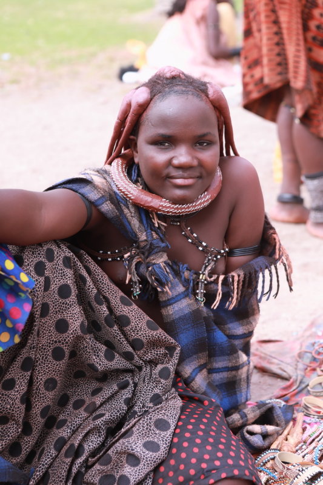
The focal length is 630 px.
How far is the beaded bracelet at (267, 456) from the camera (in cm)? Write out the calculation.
Edge pixels: (255, 461), (279, 450)
Actual size: about 9.2 cm
Size in the image = sqrt((279 - 255)^2 + (461 - 450)^2) = 26 px
Depth = focal length * actual size / size in the image = 630 * 9.2 / 26 = 222.9 cm
